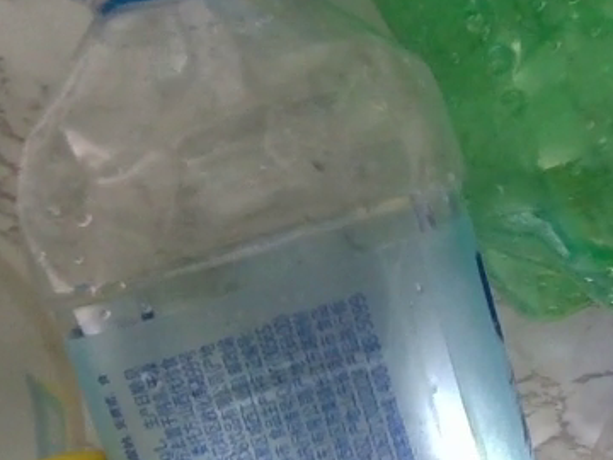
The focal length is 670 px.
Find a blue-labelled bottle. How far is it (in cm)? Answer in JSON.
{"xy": [247, 230], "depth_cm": 7.8}
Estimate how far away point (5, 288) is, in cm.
12.4
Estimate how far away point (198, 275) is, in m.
0.077
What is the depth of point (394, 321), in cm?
8.0
